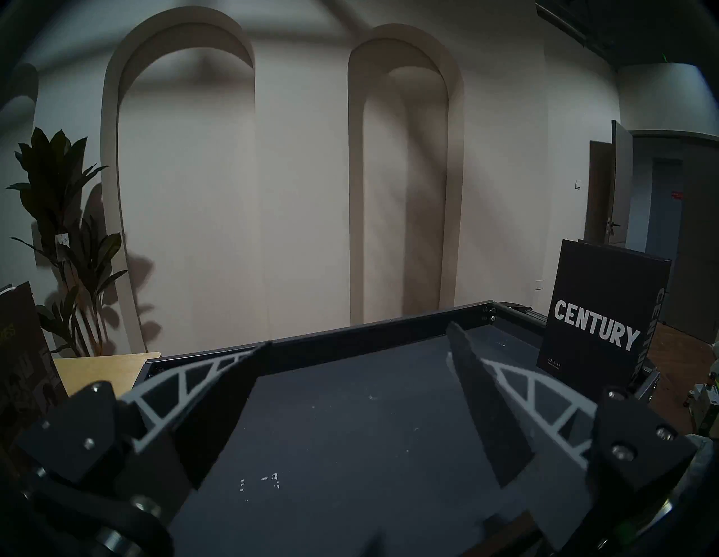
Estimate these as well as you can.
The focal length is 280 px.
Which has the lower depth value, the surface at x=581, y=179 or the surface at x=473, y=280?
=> The surface at x=473, y=280
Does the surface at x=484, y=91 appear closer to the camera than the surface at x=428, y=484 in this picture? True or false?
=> False
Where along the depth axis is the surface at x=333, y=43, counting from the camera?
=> Approximately 1.31 m
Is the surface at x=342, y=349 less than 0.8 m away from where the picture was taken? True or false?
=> True
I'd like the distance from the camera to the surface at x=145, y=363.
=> Approximately 0.34 m
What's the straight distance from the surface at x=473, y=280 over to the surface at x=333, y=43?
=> Approximately 1.75 m
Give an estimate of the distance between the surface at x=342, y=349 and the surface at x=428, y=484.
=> Approximately 0.26 m
